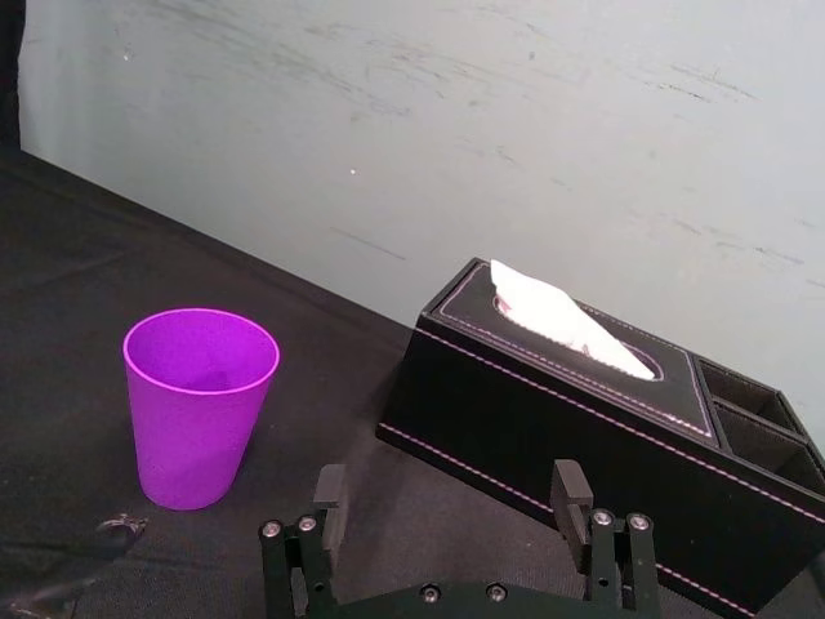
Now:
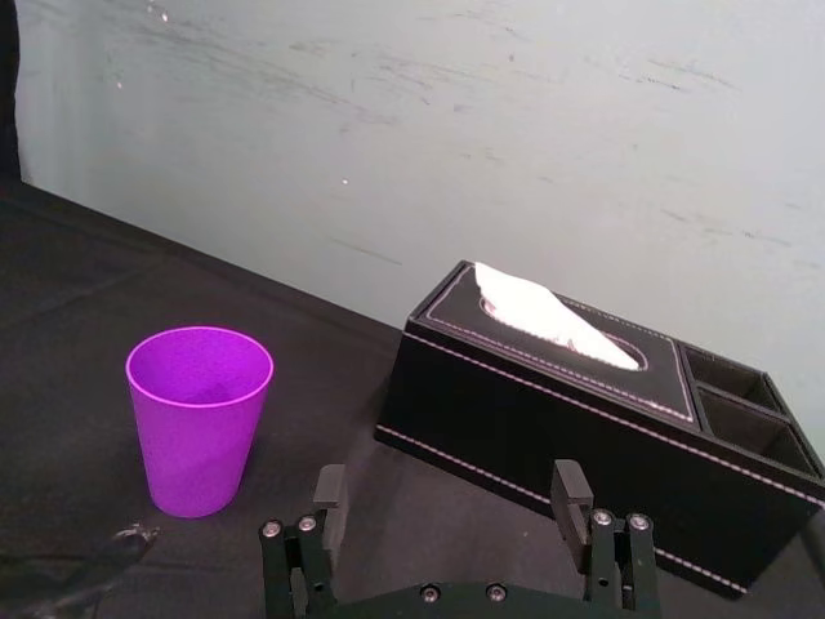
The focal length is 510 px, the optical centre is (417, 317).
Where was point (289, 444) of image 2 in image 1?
[287, 437]
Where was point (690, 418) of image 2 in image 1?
[708, 433]
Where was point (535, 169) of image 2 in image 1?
[548, 171]
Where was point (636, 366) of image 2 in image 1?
[651, 377]
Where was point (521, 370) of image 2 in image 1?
[535, 374]
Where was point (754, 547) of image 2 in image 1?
[767, 571]
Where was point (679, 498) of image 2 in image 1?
[692, 516]
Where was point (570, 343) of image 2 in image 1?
[585, 349]
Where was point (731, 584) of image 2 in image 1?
[739, 608]
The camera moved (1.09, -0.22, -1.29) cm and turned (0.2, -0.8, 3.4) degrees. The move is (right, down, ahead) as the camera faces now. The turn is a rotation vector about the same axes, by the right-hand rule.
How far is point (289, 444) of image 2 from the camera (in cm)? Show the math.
In image 1: (287, 437)
Lens distortion: small
With the camera's turn undone = (287, 437) rotated by (-0.2, 0.8, -3.4) degrees = (302, 446)
Disparity in x = 302 − 289 = 13 px
Pixels from centre = 302 − 417 = -115 px
Depth = (focal length × move right − pixels from centre × move ahead) ÷ disparity = (510 × 1.09 − (-115) × (-1.29)) ÷ 13 = (555.9 − 148.35) ÷ 13 = 407.55 ÷ 13 = 31.4 cm
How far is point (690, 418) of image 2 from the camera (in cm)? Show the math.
In image 1: (708, 433)
Lens distortion: small
With the camera's turn undone = (708, 433) rotated by (-0.2, 0.8, -3.4) degrees = (724, 418)
Disparity in x = 724 − 690 = 34 px
Pixels from centre = 724 − 417 = 307 px
Depth = (focal length × move right − pixels from centre × move ahead) ÷ disparity = (510 × 1.09 − 307 × (-1.29)) ÷ 34 = (555.9 − (-396.03)) ÷ 34 = 951.93 ÷ 34 = 28.0 cm
